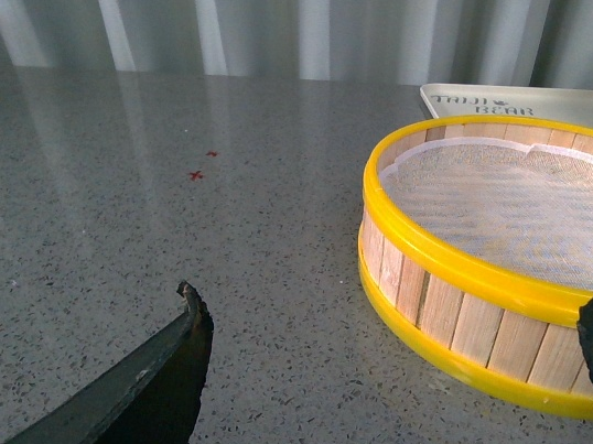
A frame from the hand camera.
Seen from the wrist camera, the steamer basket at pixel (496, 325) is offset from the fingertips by 5.2 cm to the right.
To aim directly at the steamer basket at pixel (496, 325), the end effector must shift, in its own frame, down.
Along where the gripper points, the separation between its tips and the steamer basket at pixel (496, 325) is 6.4 cm.
